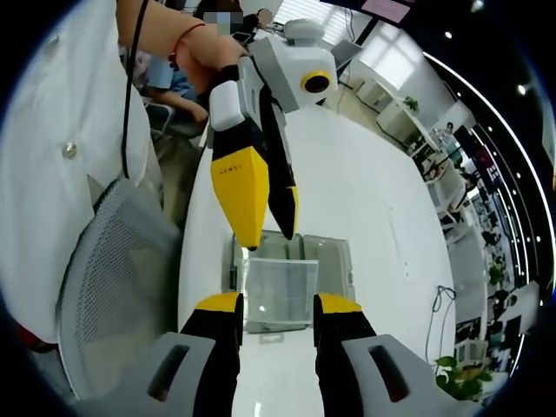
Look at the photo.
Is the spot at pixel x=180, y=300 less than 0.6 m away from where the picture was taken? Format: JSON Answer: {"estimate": true}
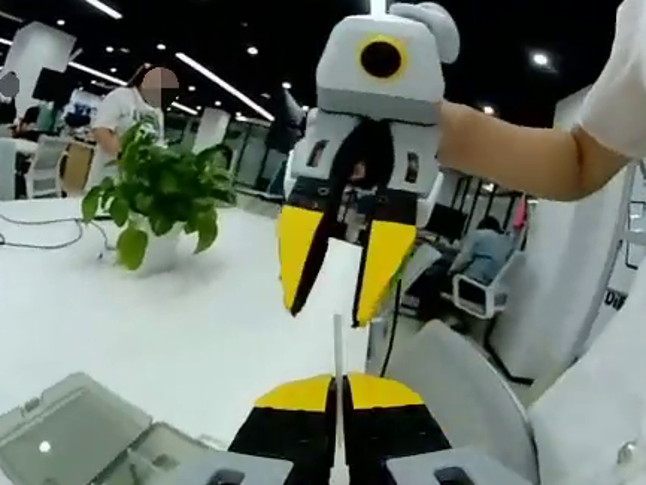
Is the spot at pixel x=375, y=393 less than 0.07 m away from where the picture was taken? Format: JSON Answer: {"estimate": false}
